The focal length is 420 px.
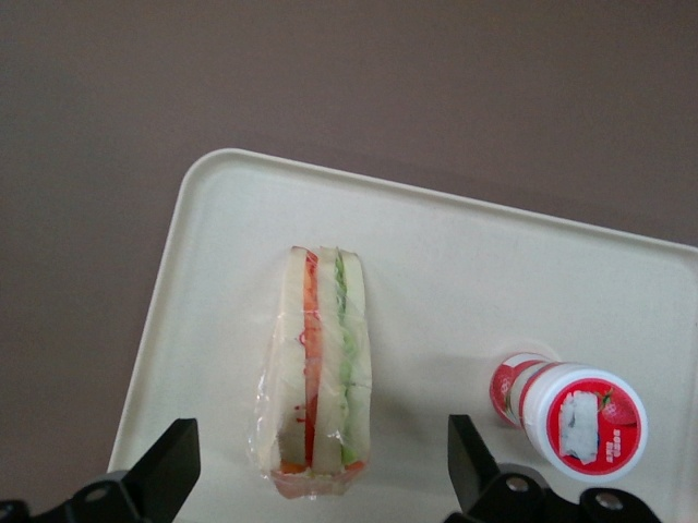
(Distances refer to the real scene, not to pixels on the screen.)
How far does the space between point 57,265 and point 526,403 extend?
307 millimetres

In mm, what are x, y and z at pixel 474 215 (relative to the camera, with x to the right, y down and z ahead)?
(84, -36, 288)

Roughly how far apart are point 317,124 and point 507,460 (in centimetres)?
25.9

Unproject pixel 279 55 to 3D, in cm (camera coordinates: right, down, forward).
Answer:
(-5.1, -15.1, 29.9)

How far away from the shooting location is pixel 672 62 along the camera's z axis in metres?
0.299

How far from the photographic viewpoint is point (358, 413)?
0.192 metres

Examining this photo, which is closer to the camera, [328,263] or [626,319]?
[328,263]

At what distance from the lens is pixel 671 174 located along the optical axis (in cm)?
29.3

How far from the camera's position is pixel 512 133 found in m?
0.295

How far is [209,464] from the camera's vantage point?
272 millimetres

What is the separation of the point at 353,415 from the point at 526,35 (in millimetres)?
286

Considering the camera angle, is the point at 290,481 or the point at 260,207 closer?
the point at 290,481

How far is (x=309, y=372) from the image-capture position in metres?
0.193

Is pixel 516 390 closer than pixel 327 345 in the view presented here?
No

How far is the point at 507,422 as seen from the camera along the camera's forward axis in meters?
0.275

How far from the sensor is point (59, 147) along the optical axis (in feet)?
0.962

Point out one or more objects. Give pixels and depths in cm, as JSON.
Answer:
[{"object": "tray", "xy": [436, 262], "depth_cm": 28.5}]
